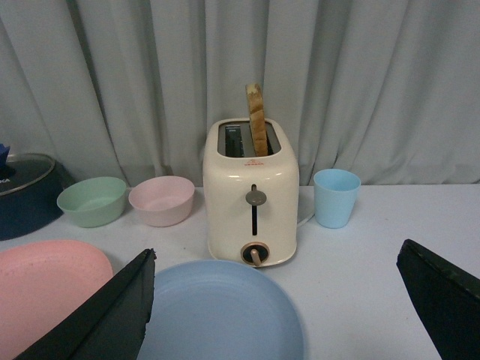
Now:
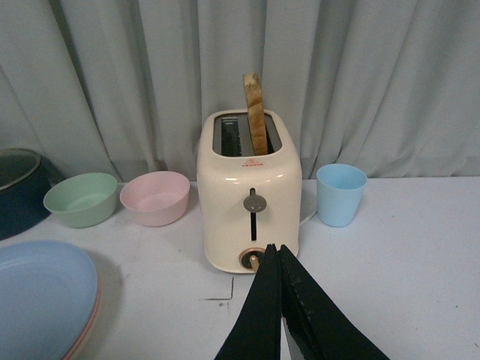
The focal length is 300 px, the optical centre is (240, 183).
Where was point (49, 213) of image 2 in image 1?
[62, 213]
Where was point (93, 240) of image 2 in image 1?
[102, 238]
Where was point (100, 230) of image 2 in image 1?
[109, 230]
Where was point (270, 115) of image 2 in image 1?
[270, 123]
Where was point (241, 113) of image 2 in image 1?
[244, 121]
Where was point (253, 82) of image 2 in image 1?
[255, 91]
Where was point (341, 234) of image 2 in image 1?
[337, 234]
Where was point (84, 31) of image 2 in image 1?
[101, 46]
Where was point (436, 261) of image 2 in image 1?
hidden
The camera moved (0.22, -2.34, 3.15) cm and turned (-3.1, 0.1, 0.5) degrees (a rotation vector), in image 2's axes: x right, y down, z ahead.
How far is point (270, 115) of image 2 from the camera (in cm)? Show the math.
Match in image 1: (270, 123)
Lens distortion: small
Corrected for the turn = (270, 123) rotated by (3.1, -0.1, -0.5) degrees = (269, 106)
Shift in y = 106 − 115 = -9 px, too small to triangulate
Estimated depth ≈ 47.2 cm
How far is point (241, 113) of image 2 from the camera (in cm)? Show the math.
Match in image 1: (244, 121)
Lens distortion: small
Corrected for the turn = (244, 121) rotated by (3.1, -0.1, -0.5) degrees = (243, 104)
Shift in y = 104 − 113 = -9 px, too small to triangulate
Estimated depth ≈ 48.4 cm
